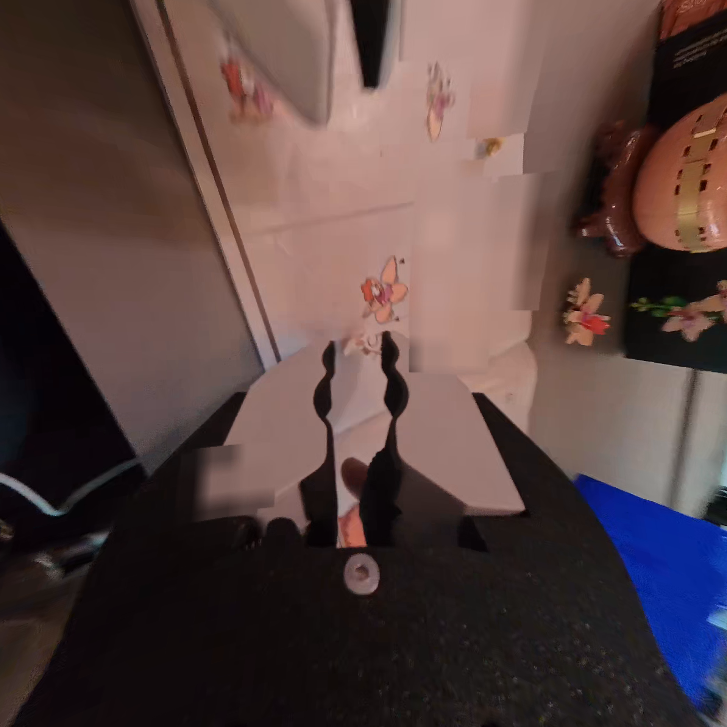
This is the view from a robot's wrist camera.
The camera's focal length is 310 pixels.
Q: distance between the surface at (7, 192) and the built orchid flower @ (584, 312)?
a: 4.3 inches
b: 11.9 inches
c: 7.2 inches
b
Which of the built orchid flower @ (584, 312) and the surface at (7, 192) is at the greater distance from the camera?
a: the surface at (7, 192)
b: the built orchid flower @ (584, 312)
b
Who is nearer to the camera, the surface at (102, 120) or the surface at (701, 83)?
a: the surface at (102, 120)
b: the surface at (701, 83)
a
